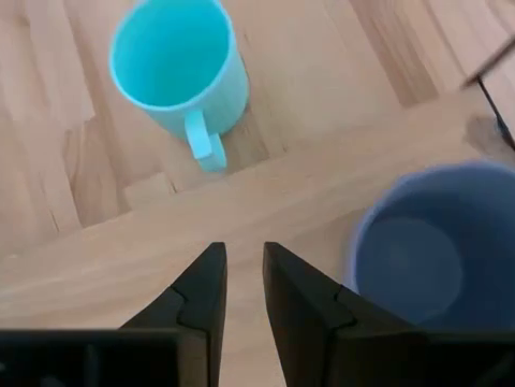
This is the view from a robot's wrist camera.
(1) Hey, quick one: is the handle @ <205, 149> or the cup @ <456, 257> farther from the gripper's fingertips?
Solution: The cup.
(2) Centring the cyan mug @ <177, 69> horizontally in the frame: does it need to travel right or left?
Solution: Right.
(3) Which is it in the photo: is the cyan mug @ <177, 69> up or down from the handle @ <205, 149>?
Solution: Up.
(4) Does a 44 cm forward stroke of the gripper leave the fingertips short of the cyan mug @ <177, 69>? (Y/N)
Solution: N.
